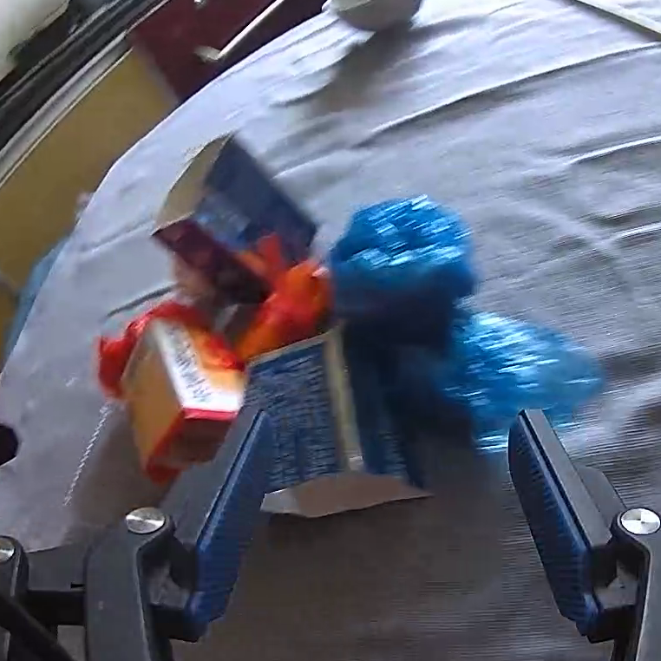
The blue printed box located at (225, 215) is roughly 0.071 meters across.
